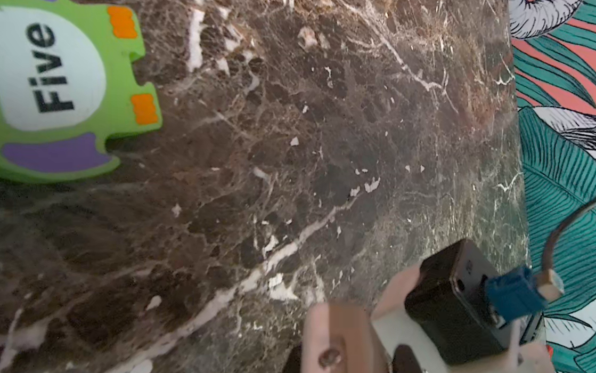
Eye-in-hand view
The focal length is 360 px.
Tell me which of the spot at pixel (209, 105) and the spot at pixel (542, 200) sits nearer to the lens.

The spot at pixel (209, 105)

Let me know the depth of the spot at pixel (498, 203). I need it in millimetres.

492 mm

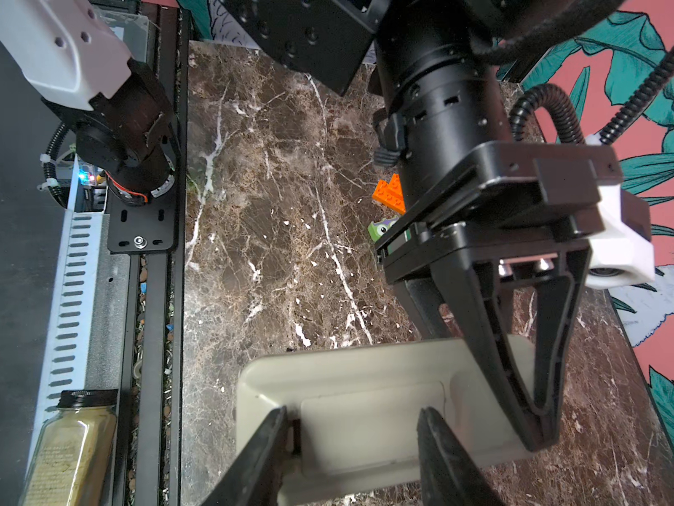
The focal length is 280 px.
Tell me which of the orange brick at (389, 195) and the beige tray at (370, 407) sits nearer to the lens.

The beige tray

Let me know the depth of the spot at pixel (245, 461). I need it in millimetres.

68 mm

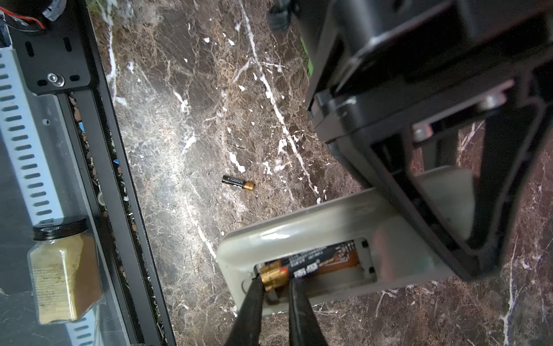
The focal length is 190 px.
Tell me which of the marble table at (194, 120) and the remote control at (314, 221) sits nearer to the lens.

The remote control

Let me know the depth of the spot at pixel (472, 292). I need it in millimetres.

341 mm

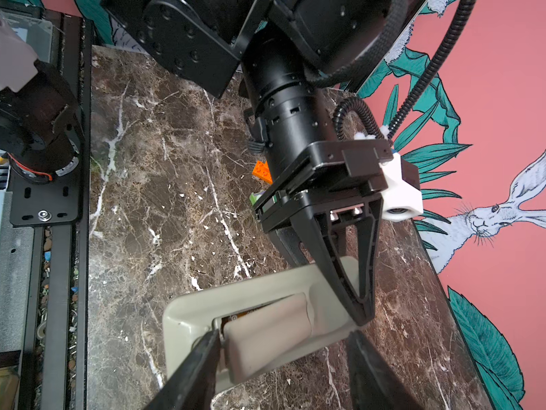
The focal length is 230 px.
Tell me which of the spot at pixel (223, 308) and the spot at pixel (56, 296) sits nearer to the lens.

The spot at pixel (223, 308)

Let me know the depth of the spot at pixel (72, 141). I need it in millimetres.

373 mm

